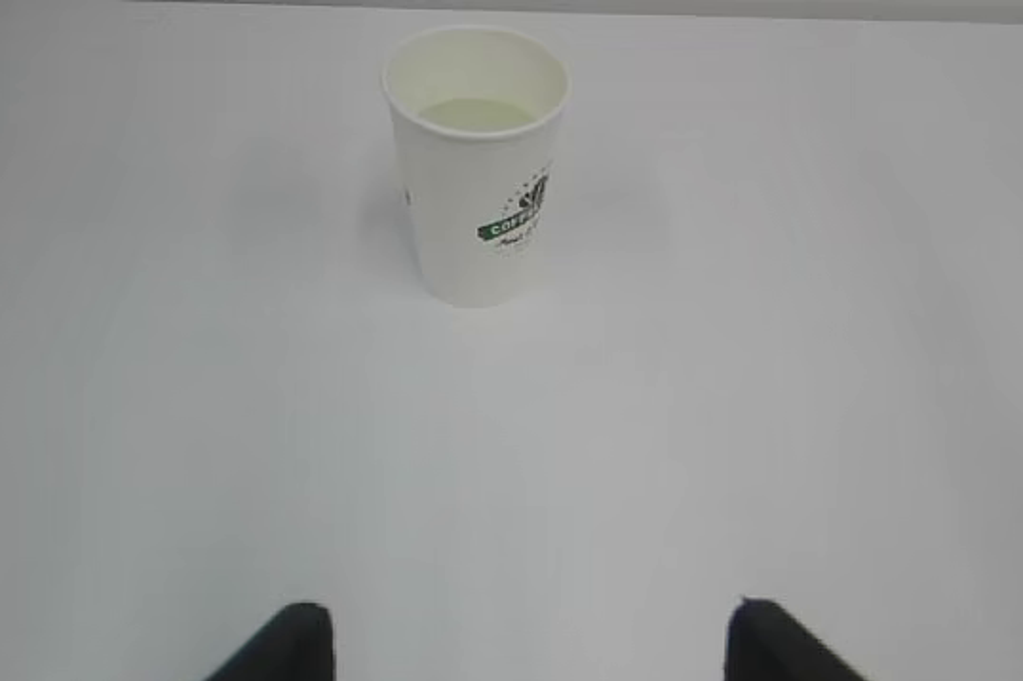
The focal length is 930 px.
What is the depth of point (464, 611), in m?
0.379
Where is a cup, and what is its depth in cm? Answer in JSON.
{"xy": [478, 160], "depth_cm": 40.0}
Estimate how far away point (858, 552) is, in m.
0.405
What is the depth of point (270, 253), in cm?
50.3
